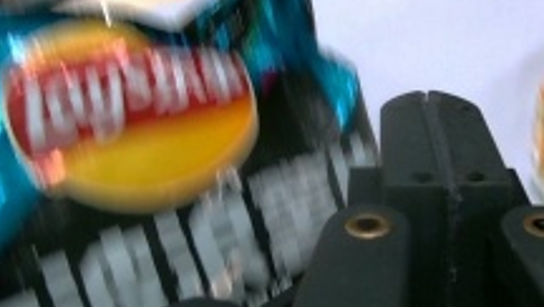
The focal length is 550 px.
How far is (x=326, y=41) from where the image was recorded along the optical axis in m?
0.394

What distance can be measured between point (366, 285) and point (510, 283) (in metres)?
0.020

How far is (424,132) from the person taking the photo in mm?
97

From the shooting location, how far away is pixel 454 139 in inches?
3.61

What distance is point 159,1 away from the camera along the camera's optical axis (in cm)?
41.6

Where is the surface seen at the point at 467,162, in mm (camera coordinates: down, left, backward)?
(2, -31, -84)

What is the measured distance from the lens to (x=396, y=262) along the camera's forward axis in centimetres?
6.5

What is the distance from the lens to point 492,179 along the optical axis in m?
0.079

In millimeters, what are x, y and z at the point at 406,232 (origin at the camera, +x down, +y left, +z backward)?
(10, -18, -70)

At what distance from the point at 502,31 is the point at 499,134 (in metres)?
0.126

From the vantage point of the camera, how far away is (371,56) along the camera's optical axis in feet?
1.267

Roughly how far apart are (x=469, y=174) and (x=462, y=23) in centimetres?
38.0

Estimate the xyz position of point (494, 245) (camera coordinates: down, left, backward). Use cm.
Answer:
(1.3, -3.1, -7.2)

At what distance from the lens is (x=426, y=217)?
3.15 inches

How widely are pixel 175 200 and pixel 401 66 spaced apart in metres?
0.285

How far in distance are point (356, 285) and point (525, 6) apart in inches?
18.35

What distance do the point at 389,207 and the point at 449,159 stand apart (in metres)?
0.017

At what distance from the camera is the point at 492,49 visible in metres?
0.404
